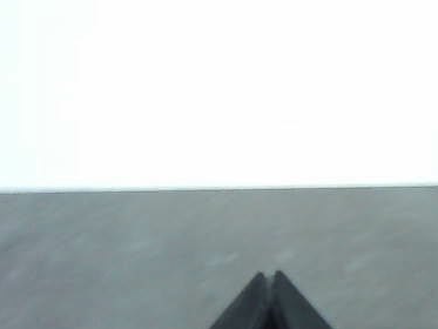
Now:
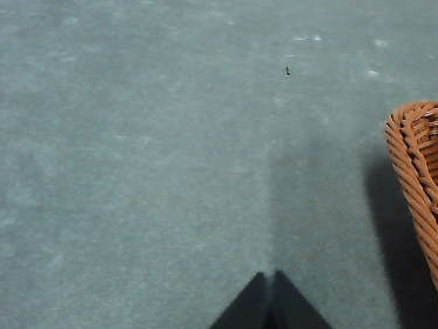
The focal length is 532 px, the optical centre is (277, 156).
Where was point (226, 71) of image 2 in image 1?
[151, 310]
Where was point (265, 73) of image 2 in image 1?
[186, 307]
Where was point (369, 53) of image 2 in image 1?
[273, 269]
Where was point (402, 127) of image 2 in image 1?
out of view
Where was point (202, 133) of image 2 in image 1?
out of view
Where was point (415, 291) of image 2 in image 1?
out of view
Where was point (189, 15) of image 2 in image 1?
[118, 250]
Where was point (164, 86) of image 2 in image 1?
out of view
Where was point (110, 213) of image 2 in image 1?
out of view
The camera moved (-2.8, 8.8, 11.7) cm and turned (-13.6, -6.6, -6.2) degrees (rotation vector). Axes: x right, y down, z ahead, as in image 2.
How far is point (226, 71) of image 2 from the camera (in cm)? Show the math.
Match in image 1: (151, 310)
Lens distortion: small
Corrected for the turn = (151, 310) rotated by (13.6, 6.6, 6.2) degrees = (209, 168)
Disparity in y = 168 - 71 = 97 px
Pixels from centre = 168 - 156 = 12 px
Depth = (focal length · move down - pixels from centre · move ahead) / disparity = (532 · 8.8 - 12 · 11.7) / 97 = (4681.6 - 140.4) / 97 = 4541.2 / 97 = 46.8 cm
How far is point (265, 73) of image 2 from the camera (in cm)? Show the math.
Match in image 1: (186, 307)
Lens distortion: small
Corrected for the turn = (186, 307) rotated by (13.6, 6.6, 6.2) degrees = (242, 169)
Disparity in y = 169 - 73 = 96 px
Pixels from centre = 169 - 156 = 13 px
Depth = (focal length · move down - pixels from centre · move ahead) / disparity = (532 · 8.8 - 13 · 11.7) / 96 = (4681.6 - 152.1) / 96 = 4529.5 / 96 = 47.2 cm
